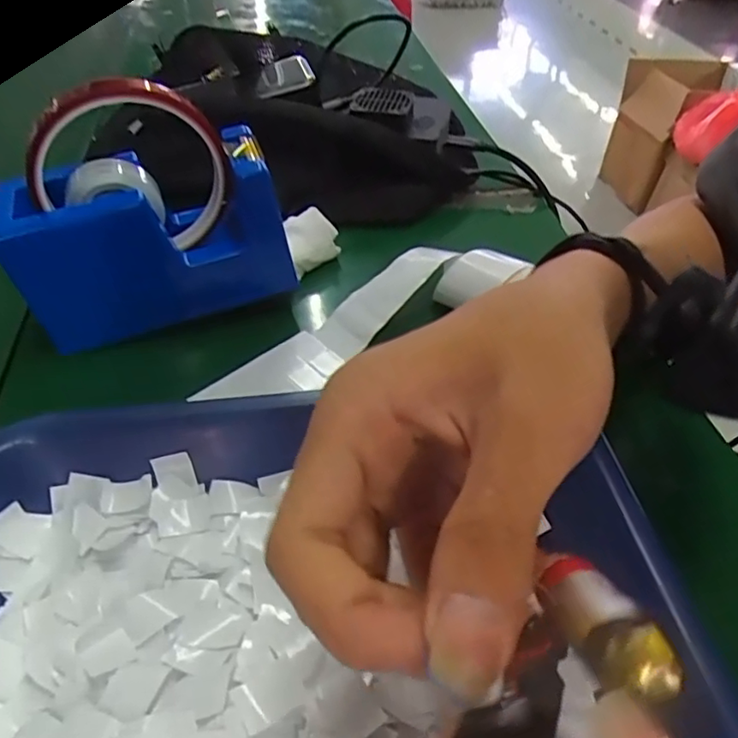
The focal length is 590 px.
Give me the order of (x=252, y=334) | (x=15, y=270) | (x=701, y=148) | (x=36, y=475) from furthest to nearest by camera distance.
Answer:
(x=701, y=148) > (x=252, y=334) > (x=15, y=270) > (x=36, y=475)

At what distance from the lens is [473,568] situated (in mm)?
119

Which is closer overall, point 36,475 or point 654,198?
point 36,475

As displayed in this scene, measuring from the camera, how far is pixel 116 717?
0.574 ft

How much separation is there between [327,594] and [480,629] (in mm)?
33

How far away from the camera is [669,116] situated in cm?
216.0

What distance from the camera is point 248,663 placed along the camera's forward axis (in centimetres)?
19.0

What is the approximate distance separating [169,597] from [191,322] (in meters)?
0.157

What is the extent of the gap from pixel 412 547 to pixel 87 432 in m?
0.142

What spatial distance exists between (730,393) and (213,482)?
193 millimetres

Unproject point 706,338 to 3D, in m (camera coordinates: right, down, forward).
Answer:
(0.109, -0.010, 0.191)

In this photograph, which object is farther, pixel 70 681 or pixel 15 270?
pixel 15 270

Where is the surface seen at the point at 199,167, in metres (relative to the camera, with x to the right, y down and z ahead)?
(-0.109, -0.131, 0.385)

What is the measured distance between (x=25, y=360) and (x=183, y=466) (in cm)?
13.3

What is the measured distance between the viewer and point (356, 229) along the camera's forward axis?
406mm

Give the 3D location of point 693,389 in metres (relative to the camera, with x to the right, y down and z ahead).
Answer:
(0.108, 0.007, 0.198)

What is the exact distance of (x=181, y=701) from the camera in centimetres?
18.0

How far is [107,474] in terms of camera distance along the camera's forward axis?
0.241 meters

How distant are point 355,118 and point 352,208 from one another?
62mm

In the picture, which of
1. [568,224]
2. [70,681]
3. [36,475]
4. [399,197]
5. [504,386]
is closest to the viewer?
[504,386]

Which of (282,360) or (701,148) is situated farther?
(701,148)

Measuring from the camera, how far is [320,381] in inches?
11.98

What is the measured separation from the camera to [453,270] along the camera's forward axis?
0.335 meters
